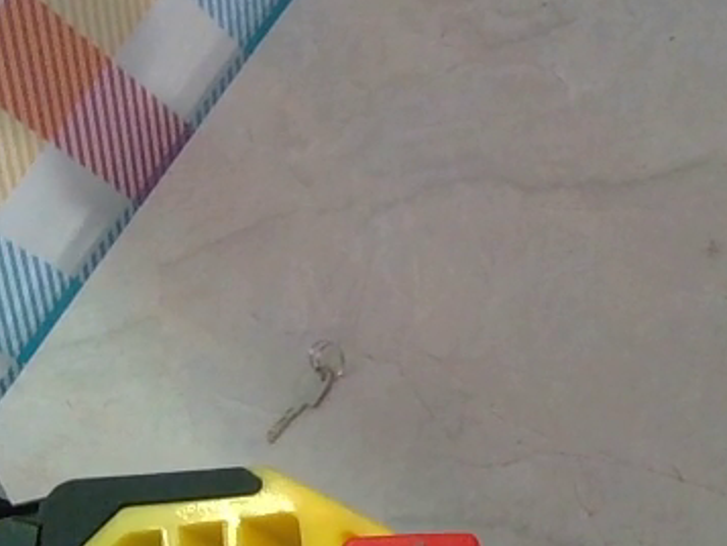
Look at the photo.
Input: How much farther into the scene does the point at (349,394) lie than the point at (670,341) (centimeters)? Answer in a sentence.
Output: Taking the point at (670,341) as the reference, the point at (349,394) is farther away by 10.3 centimetres.
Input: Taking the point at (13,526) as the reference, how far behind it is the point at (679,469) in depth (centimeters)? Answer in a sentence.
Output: Compared with the point at (13,526), the point at (679,469) is farther from the lens by 15.3 centimetres.
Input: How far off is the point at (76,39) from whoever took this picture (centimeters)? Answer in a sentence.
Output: The z-distance from the camera to the point at (76,39) is 68.7 centimetres.
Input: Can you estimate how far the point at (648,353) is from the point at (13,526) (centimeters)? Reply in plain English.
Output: Straight-line distance, the point at (13,526) to the point at (648,353): 26.4 centimetres.
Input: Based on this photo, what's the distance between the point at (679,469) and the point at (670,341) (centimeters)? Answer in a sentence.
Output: As the crow flies, the point at (679,469) to the point at (670,341) is 5.7 centimetres.
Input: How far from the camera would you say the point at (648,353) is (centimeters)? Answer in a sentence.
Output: In this image, the depth of the point at (648,353) is roughly 33.4 centimetres.
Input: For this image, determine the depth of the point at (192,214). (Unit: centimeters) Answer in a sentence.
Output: Relative to the camera, the point at (192,214) sits at a depth of 64.1 centimetres.
